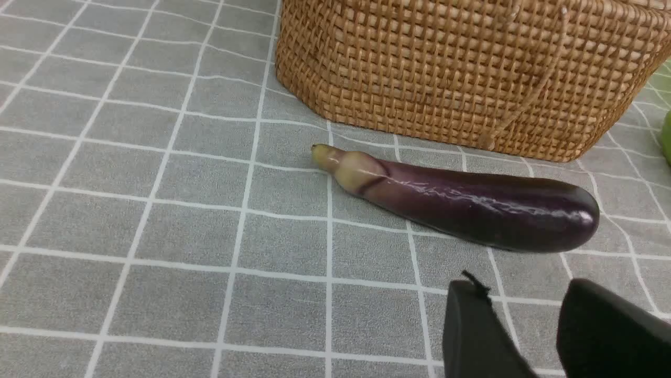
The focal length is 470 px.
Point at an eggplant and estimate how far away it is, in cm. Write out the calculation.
Location: (471, 205)
Opposite edges: (338, 185), (598, 225)
Size in pixels = sqrt((598 - 338)**2 + (225 - 185)**2) = 263 px
Actual size ~ 14.8 cm
Depth = focal length * actual size / size in pixels = 470 * 14.8 / 263 = 26.4 cm
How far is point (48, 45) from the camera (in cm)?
33.9
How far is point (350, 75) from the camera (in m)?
0.30
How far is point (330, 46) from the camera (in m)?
0.29
